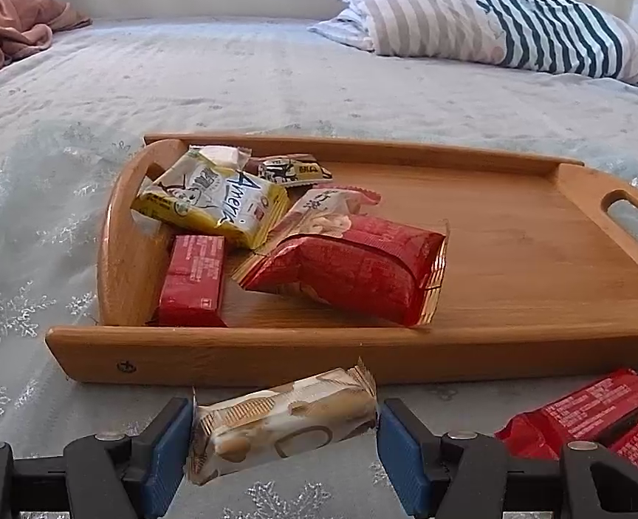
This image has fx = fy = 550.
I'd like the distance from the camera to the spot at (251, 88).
67.7 cm

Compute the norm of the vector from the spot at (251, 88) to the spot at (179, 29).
69.9 cm

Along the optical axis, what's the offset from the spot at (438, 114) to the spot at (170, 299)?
-42.4 cm

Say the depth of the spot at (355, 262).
23.4 cm

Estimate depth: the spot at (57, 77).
72.9 cm

